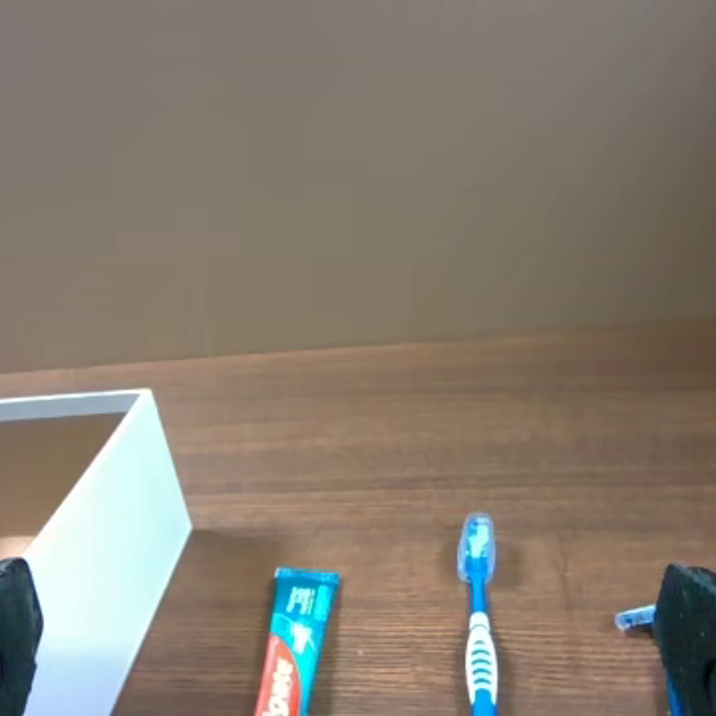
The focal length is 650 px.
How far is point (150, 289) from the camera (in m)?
0.623
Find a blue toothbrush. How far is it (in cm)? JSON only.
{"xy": [478, 528], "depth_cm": 34.4}
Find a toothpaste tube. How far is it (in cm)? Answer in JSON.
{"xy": [305, 587], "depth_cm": 33.6}
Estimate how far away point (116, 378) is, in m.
0.627
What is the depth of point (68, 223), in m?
0.598
